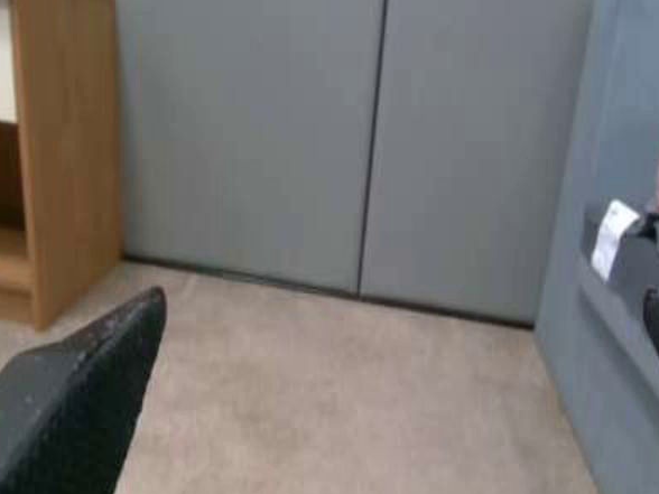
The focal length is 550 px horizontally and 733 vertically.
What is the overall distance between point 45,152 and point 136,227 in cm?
34.8

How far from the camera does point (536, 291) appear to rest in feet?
4.070

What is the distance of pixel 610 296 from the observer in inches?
29.41

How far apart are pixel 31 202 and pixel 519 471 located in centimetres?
87.3

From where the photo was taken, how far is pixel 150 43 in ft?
3.903

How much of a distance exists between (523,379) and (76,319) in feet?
2.898

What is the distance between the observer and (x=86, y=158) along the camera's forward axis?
3.671 ft

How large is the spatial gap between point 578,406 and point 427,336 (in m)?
0.383

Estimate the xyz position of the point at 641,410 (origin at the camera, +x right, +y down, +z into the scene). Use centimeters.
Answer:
(39.0, 15.3, 65.1)

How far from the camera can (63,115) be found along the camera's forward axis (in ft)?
3.355

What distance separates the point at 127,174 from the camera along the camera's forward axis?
1.278m

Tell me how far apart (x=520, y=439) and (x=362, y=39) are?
66.7 centimetres

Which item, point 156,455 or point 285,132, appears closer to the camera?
point 156,455

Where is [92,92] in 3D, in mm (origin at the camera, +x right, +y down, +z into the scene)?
(-468, -227, 1117)

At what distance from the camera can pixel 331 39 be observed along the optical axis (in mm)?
1149

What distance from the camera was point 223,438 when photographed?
2.685 ft

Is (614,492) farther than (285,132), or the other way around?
(285,132)

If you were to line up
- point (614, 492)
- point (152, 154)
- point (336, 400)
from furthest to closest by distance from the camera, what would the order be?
1. point (152, 154)
2. point (336, 400)
3. point (614, 492)

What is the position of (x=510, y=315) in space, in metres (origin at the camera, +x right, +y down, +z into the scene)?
(0.428, 0.122, 1.264)

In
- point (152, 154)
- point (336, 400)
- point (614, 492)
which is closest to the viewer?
point (614, 492)

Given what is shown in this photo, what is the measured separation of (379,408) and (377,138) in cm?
46.7

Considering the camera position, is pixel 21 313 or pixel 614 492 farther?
pixel 21 313

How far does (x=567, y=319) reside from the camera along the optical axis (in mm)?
910
